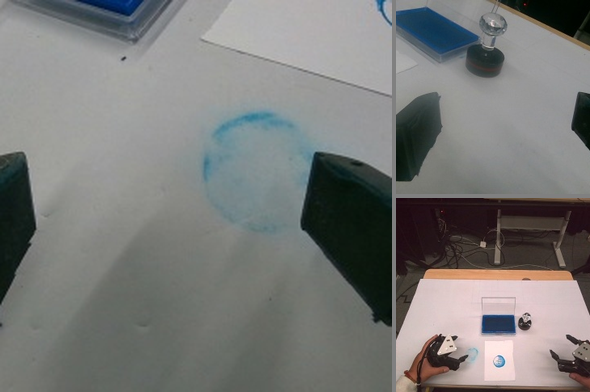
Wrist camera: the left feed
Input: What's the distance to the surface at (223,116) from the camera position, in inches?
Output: 5.7 in.
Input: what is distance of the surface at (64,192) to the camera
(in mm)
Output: 133 mm.
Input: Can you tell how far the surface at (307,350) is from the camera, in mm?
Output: 107 mm.
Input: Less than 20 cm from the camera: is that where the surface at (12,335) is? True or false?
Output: True.
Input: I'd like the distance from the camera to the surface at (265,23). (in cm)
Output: 16.5 cm.
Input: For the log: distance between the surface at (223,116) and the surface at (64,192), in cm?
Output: 7.0 cm.
